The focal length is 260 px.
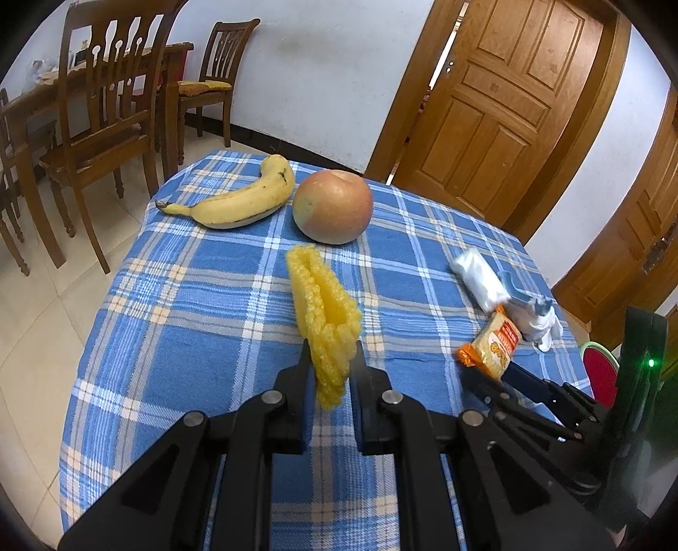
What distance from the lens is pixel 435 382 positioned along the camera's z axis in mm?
171

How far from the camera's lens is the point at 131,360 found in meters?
0.12

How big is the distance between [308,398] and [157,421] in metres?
0.10

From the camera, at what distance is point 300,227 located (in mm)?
217

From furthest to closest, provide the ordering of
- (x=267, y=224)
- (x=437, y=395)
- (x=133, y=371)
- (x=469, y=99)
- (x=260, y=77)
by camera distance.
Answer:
(x=260, y=77)
(x=469, y=99)
(x=267, y=224)
(x=437, y=395)
(x=133, y=371)

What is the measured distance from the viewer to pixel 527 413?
106mm

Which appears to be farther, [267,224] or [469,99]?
[469,99]

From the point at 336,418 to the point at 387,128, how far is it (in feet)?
4.41

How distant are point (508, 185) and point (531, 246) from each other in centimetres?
38.4

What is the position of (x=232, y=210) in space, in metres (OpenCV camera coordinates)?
(-0.085, -0.057, 0.196)

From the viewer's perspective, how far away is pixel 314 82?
43.98 inches

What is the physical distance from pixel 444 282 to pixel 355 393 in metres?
0.20

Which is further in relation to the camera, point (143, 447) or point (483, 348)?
point (483, 348)

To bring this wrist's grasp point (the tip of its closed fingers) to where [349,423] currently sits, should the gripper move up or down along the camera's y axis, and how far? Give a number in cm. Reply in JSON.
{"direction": "down", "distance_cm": 5.0}

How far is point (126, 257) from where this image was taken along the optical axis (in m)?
0.16

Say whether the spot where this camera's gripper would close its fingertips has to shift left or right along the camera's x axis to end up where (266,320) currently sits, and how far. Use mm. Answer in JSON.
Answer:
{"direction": "left", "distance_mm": 46}

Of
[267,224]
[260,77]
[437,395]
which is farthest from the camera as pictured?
[260,77]

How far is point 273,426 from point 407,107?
1361mm

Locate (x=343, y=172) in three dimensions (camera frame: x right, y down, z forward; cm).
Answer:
(0.6, -9.5, 21.6)

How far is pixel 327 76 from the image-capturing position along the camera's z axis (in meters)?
1.07

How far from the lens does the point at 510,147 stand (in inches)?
42.47

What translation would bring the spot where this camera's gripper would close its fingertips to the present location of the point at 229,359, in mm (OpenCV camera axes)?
(-64, 13, 12)

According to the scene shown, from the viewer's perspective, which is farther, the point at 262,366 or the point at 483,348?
the point at 483,348

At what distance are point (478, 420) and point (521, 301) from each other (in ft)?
0.67

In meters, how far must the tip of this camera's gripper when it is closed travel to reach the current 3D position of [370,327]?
0.06

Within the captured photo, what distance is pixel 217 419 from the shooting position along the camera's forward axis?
0.07 m

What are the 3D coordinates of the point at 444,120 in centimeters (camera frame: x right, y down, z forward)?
(64.9, -95.5, 124.4)
